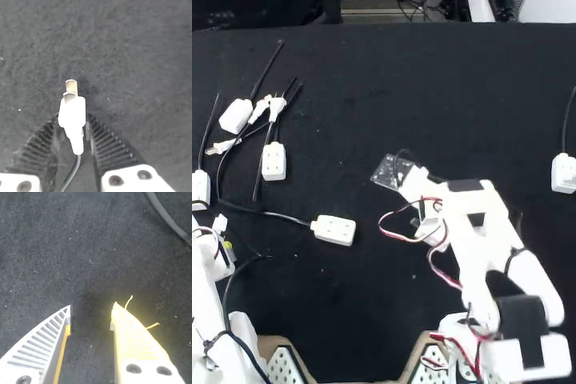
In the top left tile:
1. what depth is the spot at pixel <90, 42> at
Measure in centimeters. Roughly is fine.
I'd say 11cm.
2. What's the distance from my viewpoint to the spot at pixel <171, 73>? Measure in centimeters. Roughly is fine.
Roughly 12cm.
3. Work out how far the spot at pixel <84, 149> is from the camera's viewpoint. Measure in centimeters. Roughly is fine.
Around 13cm.
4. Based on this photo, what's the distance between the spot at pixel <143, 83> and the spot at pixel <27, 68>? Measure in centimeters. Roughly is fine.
About 7cm apart.
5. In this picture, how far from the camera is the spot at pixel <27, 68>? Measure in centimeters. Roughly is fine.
That's 11cm.
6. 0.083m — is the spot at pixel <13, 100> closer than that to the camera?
No.
